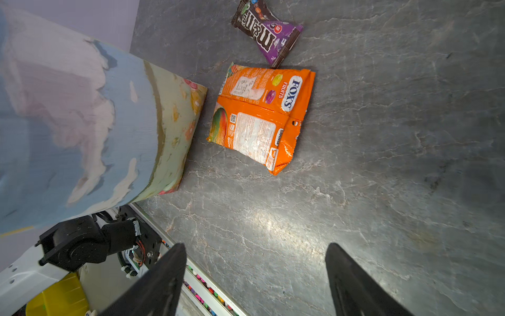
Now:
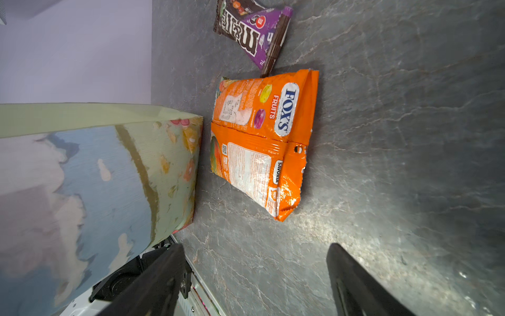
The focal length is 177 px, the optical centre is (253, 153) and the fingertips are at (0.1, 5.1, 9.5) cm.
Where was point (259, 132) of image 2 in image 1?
[269, 106]
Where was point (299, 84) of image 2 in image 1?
[303, 78]
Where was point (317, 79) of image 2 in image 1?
[313, 77]
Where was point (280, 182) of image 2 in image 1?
[279, 144]
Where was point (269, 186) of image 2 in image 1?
[271, 147]
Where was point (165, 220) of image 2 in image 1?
[163, 168]
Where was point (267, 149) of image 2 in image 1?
[273, 119]
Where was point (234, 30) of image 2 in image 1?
[254, 28]
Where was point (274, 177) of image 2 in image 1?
[276, 140]
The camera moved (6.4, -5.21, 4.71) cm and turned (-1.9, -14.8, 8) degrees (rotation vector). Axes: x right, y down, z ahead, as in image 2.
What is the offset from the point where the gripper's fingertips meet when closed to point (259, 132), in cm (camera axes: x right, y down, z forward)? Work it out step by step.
Same point in image 1: (269, 106)
Lens distortion: small
With the camera's turn undone = (269, 106) rotated by (1.9, 14.8, -8) degrees = (310, 92)
Shift in x = 310 − 259 = 51 px
Pixels from centre = 310 − 253 = 57 px
Depth = (focal length × move right − pixels from centre × move ahead) ÷ shift = (177 × 6.4 − 57 × 4.71) ÷ 51 = (1132.8 − 268.47) ÷ 51 = 864.33 ÷ 51 = 16.9 cm
Right of the camera = (x − centre x) × depth ÷ focal length = (259 − 253) × 16.9 ÷ 177 = 0.6 cm
Down from the camera = (y − centre y) × depth ÷ focal length = (132 − 153) × 16.9 ÷ 177 = -2.0 cm
From the fingertips = (right, down, depth) − fingertips = (0.6, -2.0, 16.9) − (0.1, 5.1, 9.5) = (0.5, -7.1, 7.4) cm
Between the fingers? no
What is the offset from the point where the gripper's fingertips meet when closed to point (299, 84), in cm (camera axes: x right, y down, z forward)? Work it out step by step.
Same point in image 1: (303, 78)
Lens distortion: small
With the camera's turn undone = (303, 78) rotated by (1.9, 14.8, -8) degrees = (345, 52)
Shift in x = 345 − 299 = 46 px
Pixels from centre = 345 − 253 = 92 px
Depth = (focal length × move right − pixels from centre × move ahead) ÷ shift = (177 × 6.4 − 92 × 4.71) ÷ 46 = (1132.8 − 433.32) ÷ 46 = 699.48 ÷ 46 = 15.2 cm
Right of the camera ≈ 4.0 cm
Down from the camera ≈ -5.5 cm
From the fingertips = (right, down, depth) − fingertips = (4.0, -5.5, 15.2) − (0.1, 5.1, 9.5) = (3.9, -10.6, 5.7) cm
Between the fingers? no
